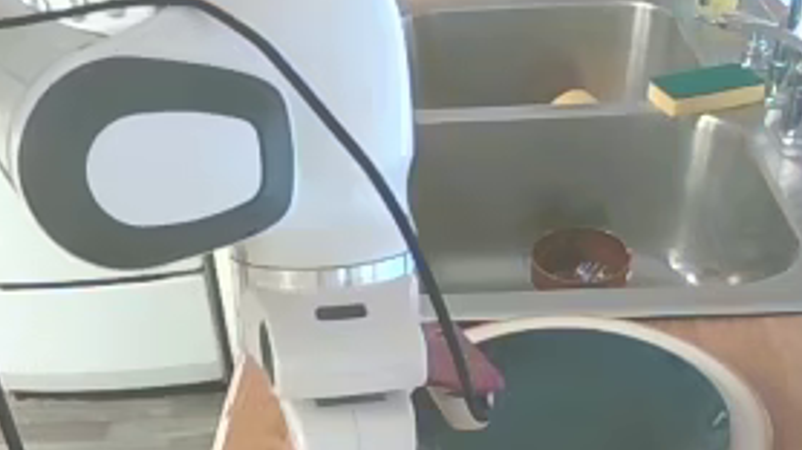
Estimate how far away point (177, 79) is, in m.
0.439
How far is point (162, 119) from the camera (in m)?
0.435
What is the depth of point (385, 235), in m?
0.493
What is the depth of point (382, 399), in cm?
46.4
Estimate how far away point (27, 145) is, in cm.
43.9
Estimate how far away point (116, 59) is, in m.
0.440
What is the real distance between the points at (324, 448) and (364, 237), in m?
0.095
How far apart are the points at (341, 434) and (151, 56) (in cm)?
16.8
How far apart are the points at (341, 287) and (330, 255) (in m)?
0.015
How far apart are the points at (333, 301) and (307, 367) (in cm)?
4.4
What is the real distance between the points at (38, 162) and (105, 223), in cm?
3.4
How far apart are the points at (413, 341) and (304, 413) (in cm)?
5.4
